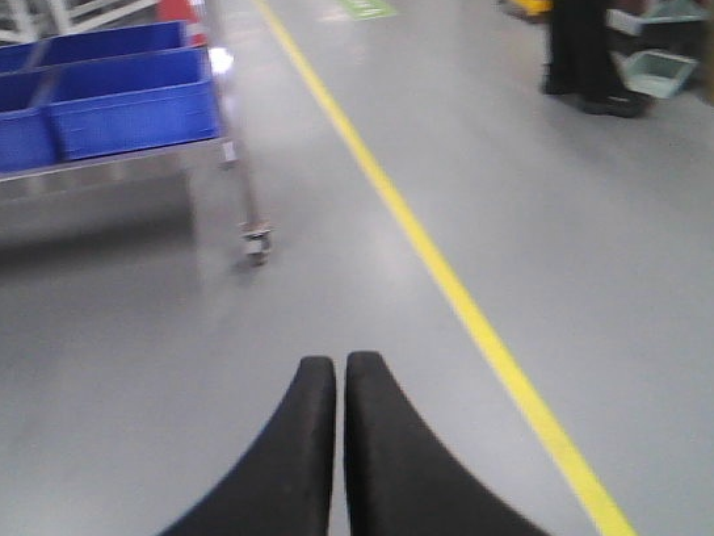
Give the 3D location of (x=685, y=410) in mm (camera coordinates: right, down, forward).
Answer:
(686, 296, 1400)

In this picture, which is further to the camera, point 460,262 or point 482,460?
point 460,262

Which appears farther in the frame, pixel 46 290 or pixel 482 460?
pixel 46 290

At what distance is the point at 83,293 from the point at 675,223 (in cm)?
175.8

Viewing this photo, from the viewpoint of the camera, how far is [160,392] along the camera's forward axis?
152.9 centimetres

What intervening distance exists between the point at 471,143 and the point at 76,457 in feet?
5.810

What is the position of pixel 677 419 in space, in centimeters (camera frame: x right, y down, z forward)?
(66.0, 31.1, 138.1)

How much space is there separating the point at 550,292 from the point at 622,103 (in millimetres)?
1276

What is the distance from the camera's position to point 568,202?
2116mm

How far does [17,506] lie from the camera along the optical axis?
130.2cm

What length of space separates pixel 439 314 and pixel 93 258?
109.8 cm

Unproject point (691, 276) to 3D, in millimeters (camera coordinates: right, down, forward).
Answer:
(887, 21, 1764)

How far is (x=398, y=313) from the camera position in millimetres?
1709

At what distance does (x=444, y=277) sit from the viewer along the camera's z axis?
182.2cm

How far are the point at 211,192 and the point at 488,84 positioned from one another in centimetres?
146.2

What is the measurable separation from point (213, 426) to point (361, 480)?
4.649 ft

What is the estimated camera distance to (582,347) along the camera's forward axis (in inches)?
61.70

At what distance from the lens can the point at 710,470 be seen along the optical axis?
4.195 ft

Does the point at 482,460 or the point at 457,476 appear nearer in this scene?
the point at 457,476

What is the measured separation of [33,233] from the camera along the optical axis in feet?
7.109

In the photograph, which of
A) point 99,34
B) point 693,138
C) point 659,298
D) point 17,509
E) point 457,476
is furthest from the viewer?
point 693,138

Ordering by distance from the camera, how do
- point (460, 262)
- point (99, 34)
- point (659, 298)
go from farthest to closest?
1. point (99, 34)
2. point (460, 262)
3. point (659, 298)

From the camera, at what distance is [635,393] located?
144.6 cm
